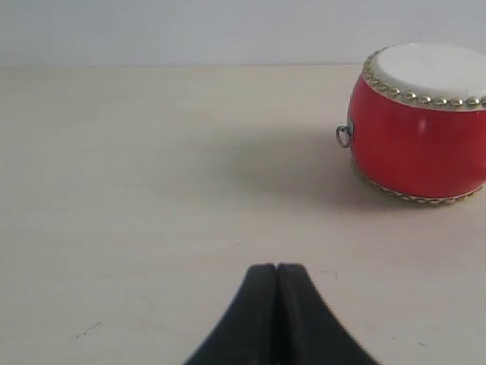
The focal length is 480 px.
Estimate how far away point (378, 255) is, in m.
0.37
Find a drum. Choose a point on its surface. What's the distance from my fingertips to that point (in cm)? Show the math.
Where the fingertips would meet: at (277, 300), depth ≈ 12.0 cm
Drum: at (431, 120), depth ≈ 36.9 cm
Forward = object depth - fingertip depth = 36.9 - 12.0 = 24.9 cm
Right of the fingertips ≈ 12.0 cm
Down from the fingertips ≈ -7.0 cm
Distance = sqrt(forward^2 + right^2 + down^2) = sqrt(24.9^2 + 12.0^2 + (-7.0)^2) = 28.5 cm
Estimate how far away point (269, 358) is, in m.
0.08
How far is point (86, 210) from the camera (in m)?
0.41
